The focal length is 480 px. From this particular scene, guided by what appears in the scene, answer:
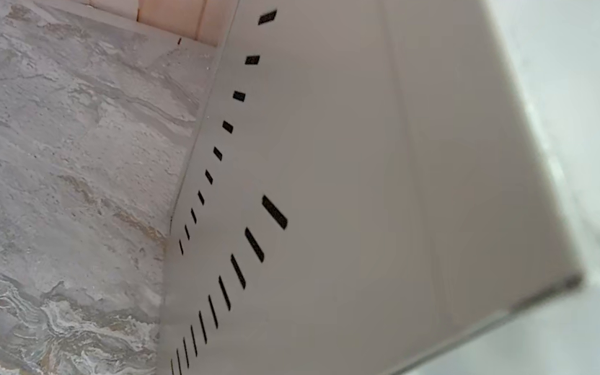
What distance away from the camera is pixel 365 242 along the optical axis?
0.085 meters

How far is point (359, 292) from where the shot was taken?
8.5 cm

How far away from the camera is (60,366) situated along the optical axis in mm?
335

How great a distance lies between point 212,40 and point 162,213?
233 mm

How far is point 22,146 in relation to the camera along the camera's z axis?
16.01 inches

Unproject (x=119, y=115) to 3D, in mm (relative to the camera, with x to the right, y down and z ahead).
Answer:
(-169, -61, 457)

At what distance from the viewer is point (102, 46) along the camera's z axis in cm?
49.0

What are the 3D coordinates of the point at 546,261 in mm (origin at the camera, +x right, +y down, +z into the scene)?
(25, 7, 50)

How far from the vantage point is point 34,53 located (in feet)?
1.500

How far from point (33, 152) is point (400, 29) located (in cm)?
40.2

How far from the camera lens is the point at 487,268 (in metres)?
0.057

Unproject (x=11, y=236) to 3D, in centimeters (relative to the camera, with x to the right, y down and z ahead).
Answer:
(-21.8, 3.6, 36.7)

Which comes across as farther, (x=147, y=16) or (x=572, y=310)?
(x=147, y=16)

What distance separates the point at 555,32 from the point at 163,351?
0.321 m

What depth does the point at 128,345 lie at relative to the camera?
14.08 inches

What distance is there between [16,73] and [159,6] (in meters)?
0.166

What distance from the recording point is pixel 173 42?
1.744 feet

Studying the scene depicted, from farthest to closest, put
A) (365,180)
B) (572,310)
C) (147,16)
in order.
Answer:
(147,16) > (365,180) > (572,310)

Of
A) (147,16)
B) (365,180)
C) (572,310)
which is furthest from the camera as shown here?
(147,16)

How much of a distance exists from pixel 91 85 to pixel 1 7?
11.1 centimetres

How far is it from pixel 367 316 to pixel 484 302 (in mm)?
28

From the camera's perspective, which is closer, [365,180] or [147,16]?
[365,180]
